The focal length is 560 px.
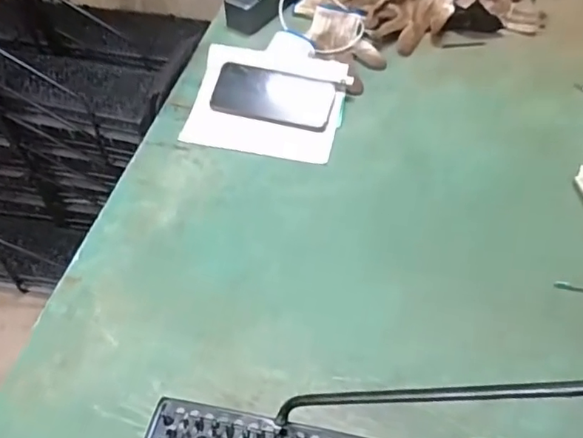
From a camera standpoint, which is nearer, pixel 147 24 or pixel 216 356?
pixel 216 356

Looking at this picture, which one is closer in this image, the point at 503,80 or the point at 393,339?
the point at 393,339

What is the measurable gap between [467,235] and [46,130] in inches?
36.80

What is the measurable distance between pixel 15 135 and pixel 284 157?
75.6cm

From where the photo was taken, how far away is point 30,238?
1301mm

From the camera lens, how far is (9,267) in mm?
1296

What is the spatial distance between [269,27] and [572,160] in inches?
19.17

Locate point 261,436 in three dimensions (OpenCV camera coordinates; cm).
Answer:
(-2.2, 16.3, 41.6)

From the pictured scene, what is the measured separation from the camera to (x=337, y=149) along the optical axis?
0.721 metres

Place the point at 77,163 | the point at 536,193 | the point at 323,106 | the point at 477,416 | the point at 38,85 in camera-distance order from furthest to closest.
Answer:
the point at 77,163 > the point at 38,85 > the point at 323,106 > the point at 536,193 > the point at 477,416

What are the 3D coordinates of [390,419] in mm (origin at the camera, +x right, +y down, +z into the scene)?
(88, 178, 493)

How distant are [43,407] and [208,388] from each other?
15.0 centimetres

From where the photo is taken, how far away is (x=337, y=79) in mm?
770

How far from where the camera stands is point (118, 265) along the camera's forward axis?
0.584 meters

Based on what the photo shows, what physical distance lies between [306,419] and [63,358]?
0.242m

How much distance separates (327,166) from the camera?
0.703 meters

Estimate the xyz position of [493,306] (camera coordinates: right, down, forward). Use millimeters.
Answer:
(213, 93, 587)

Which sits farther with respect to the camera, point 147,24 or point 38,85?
point 147,24

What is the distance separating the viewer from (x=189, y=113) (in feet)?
2.534

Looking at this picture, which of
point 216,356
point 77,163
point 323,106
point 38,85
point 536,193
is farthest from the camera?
point 77,163

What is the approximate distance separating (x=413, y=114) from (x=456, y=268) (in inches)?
9.46

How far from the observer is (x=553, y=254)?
62.3cm

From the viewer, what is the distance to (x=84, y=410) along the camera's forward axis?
50.4cm
